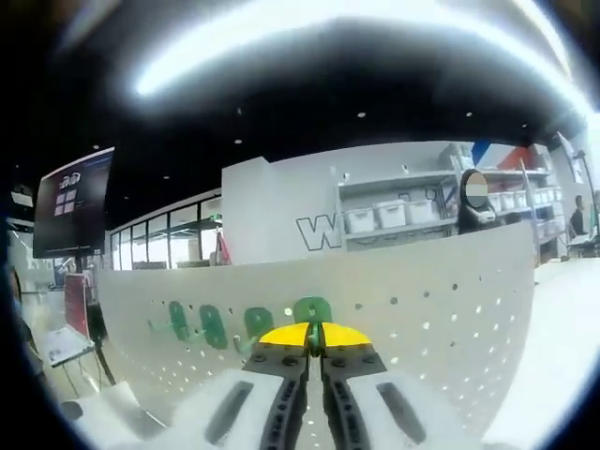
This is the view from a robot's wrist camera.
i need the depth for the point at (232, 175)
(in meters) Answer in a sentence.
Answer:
The estimated depth of the point at (232, 175) from the camera is 2.816 meters.
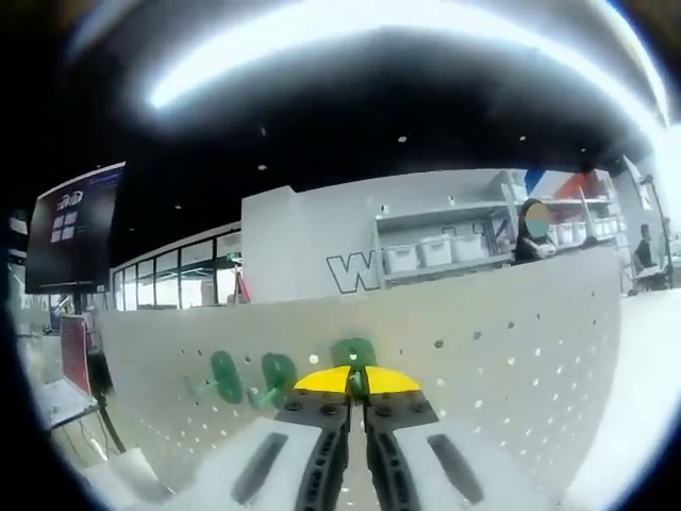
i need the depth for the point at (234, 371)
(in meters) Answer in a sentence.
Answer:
The estimated depth of the point at (234, 371) from the camera is 0.135 meters.
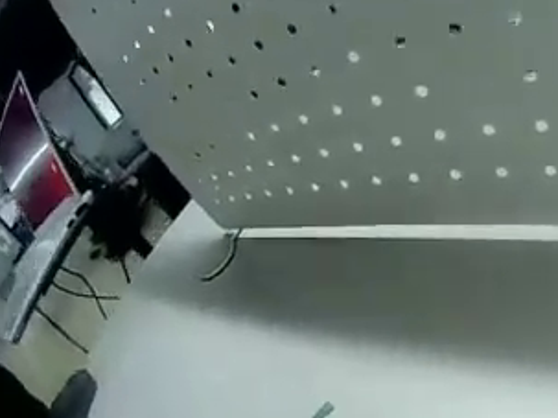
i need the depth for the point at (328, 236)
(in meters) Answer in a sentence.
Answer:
The estimated depth of the point at (328, 236) from the camera is 0.305 meters.
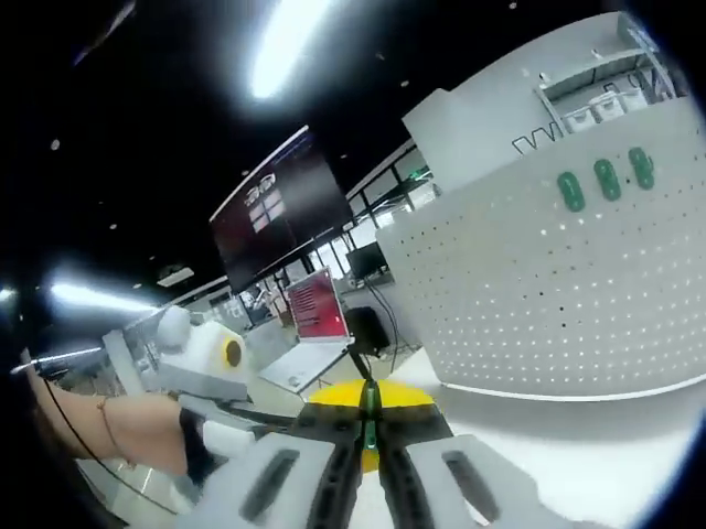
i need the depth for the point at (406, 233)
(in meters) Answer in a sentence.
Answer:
The estimated depth of the point at (406, 233) from the camera is 0.386 meters.
